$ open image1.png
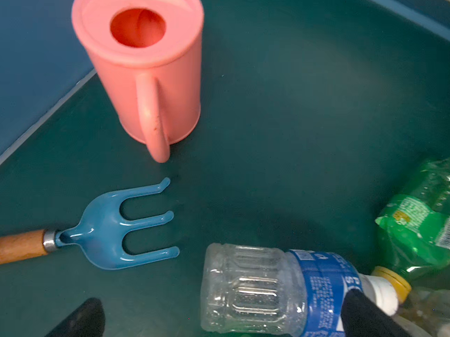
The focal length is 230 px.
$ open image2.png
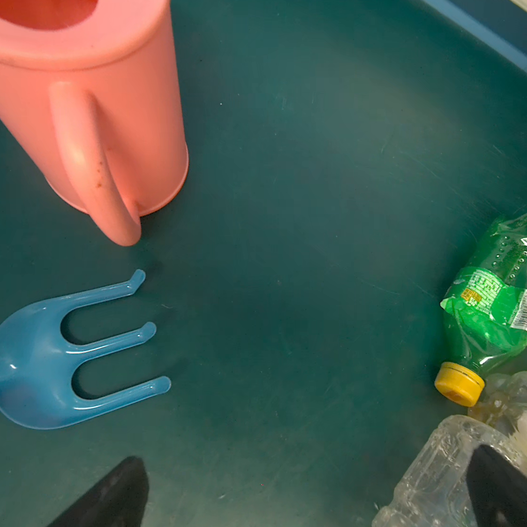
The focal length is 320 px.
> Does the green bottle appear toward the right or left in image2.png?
right
